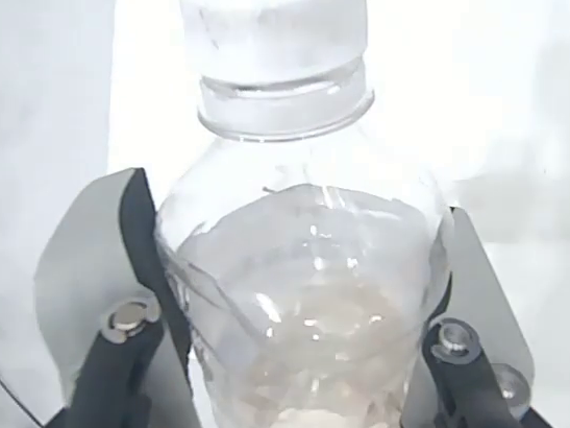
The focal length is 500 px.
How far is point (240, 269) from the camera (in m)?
0.09
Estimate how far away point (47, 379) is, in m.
1.36
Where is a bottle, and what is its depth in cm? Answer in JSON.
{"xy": [302, 241], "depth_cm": 9.5}
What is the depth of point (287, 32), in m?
0.09
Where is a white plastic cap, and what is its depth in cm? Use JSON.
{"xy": [261, 19], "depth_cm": 8.4}
